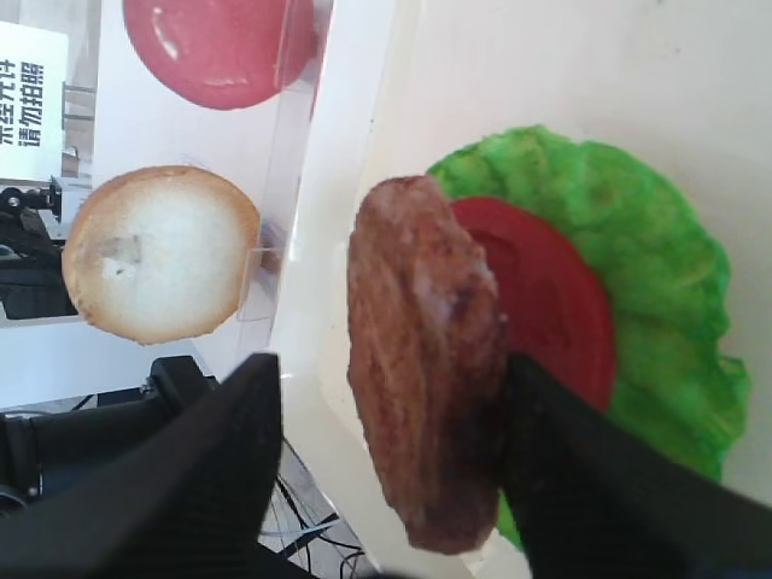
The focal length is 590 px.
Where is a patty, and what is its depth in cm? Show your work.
Position in the image: (422, 362)
Edge pixels: (427, 176), (427, 550)
Size in the image = 550 − 176 = 374 px
Actual size ≈ 7.9 cm
Depth = focal length × actual size ÷ size in the image = 590 × 7.9 ÷ 374 = 12.5 cm
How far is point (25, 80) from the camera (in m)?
2.438
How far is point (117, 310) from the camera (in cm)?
28.6
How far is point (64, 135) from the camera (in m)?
2.691
